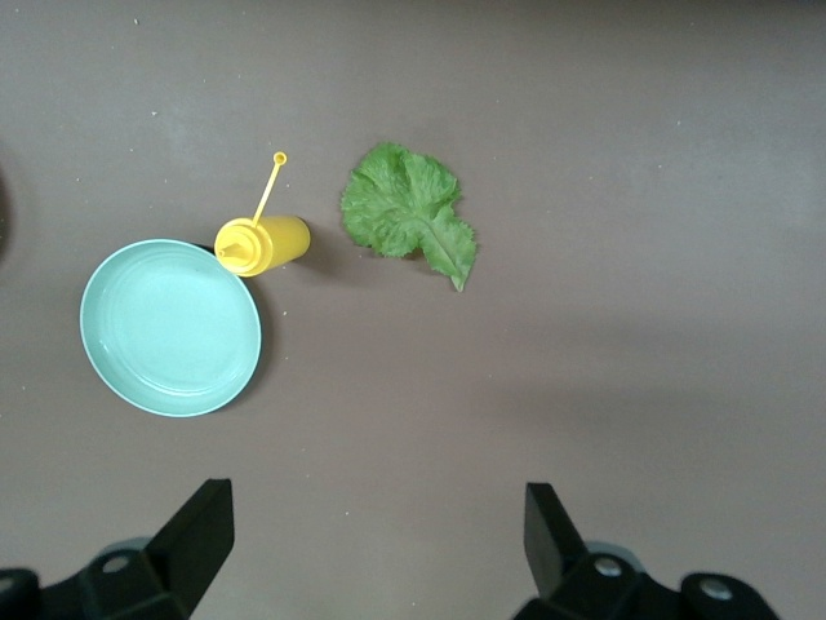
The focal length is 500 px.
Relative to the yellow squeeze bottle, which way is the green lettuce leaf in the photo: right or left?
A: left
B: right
B: right

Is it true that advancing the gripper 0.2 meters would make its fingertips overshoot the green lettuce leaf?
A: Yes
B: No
B: No

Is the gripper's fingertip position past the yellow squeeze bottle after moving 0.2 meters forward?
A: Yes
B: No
B: No

